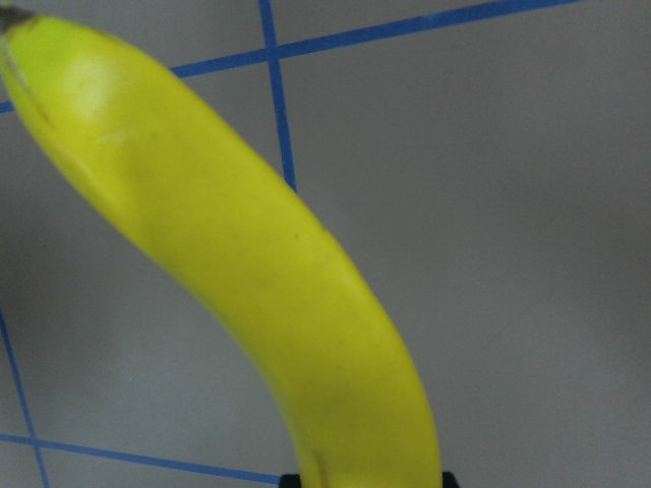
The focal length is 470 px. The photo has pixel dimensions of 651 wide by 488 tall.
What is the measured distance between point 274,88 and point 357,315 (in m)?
0.314

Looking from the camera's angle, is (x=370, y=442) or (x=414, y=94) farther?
(x=414, y=94)

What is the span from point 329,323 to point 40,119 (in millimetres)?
72

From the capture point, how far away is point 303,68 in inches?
14.44

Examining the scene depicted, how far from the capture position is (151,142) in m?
0.094

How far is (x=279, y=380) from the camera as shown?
10.7 cm

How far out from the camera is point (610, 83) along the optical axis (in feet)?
0.989

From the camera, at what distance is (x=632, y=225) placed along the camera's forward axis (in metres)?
0.315

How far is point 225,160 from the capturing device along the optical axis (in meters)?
0.098

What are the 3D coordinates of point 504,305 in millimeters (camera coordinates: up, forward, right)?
(-48, 355, 135)

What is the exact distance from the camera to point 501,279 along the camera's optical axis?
351 millimetres

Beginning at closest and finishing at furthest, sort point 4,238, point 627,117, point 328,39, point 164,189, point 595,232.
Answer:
point 164,189 < point 627,117 < point 595,232 < point 328,39 < point 4,238

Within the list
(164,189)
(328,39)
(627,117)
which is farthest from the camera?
(328,39)

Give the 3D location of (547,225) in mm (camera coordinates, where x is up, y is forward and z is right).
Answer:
(12, 333, 158)

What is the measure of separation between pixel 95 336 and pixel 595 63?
52.1 cm

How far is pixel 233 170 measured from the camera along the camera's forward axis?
0.321 ft

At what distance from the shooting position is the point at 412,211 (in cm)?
36.3

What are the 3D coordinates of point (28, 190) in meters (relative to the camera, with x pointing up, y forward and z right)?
(0.055, 0.496, -0.314)

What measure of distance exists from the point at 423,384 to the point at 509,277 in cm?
11.6

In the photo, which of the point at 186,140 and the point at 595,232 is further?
the point at 595,232

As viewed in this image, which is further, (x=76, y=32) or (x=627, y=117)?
(x=627, y=117)

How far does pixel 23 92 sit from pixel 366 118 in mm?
286

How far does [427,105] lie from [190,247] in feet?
0.935
